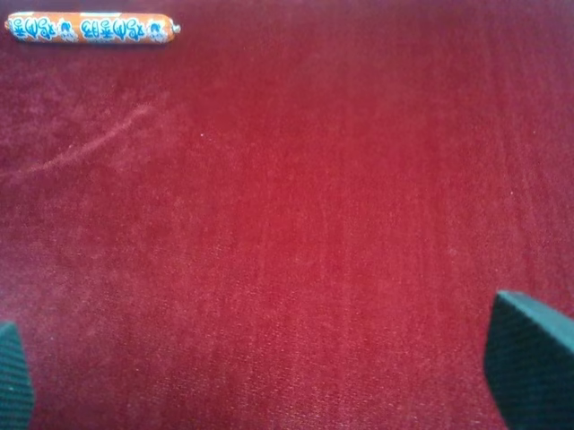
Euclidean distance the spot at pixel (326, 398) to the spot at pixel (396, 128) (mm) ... 244
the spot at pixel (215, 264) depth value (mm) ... 413
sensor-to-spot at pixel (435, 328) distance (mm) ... 380
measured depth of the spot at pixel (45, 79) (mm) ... 534
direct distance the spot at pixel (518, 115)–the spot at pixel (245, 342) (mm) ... 312
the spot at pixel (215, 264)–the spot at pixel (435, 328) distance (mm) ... 164
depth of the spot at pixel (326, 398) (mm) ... 357
